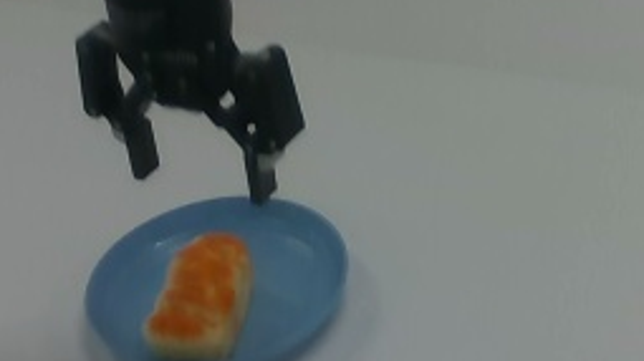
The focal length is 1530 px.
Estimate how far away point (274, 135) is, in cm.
91.8
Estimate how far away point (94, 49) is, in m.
0.959
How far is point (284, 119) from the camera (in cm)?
93.3
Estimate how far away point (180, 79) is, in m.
0.923
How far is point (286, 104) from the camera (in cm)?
92.7
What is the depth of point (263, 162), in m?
0.941
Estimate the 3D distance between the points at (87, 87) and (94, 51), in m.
0.030
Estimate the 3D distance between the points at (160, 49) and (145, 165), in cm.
12.7
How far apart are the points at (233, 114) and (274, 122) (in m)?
0.030
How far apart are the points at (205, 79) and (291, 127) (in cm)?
5.9
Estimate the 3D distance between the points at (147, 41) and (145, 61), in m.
0.047
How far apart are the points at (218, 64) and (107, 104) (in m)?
0.107
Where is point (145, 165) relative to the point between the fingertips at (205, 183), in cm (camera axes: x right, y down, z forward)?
-4.1, -1.1, 1.4
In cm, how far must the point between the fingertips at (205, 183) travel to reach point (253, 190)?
4.8
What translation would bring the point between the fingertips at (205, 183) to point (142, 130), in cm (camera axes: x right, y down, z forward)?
-4.1, -3.4, 0.6
